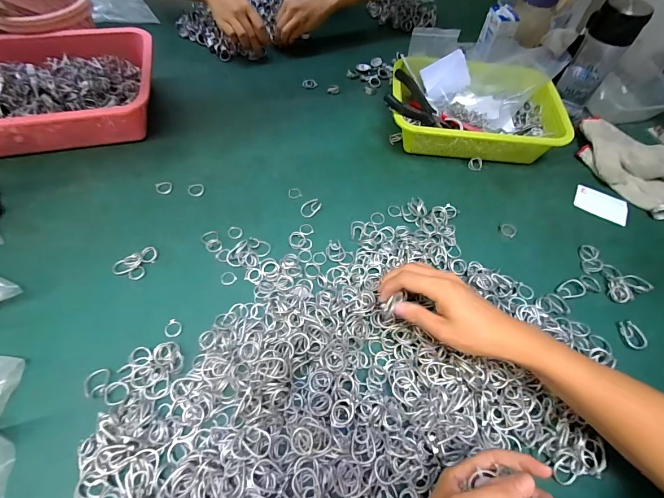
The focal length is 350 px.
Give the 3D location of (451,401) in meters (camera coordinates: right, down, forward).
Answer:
(0.117, 0.148, 0.337)

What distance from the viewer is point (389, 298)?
0.345 m

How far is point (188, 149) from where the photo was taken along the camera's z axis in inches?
21.65

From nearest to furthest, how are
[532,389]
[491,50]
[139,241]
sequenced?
[532,389] → [139,241] → [491,50]

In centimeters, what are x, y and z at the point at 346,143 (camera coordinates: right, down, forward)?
(2.5, -17.2, 55.9)

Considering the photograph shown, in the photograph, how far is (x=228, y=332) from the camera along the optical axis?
389 mm

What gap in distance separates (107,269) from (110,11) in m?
0.584

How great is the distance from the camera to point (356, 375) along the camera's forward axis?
373mm

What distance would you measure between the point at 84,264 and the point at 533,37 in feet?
2.750

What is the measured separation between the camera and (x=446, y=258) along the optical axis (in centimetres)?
44.8

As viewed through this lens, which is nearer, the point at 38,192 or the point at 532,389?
the point at 532,389

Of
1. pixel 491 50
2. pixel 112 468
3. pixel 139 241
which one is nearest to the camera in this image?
pixel 112 468

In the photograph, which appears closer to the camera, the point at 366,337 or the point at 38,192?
the point at 366,337

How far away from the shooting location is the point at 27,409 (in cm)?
35.4

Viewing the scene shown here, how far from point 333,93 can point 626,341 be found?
1.914 ft

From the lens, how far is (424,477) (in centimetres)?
31.9

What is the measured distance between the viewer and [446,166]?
1.812 feet

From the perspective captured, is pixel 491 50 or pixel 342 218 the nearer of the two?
pixel 342 218

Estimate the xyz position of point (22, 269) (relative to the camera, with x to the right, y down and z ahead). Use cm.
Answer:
(-37.4, 2.4, 43.5)

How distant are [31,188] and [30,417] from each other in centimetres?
30.8

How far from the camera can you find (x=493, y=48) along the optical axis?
63.4 cm

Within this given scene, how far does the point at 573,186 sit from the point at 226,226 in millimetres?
543

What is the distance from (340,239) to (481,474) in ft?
0.966
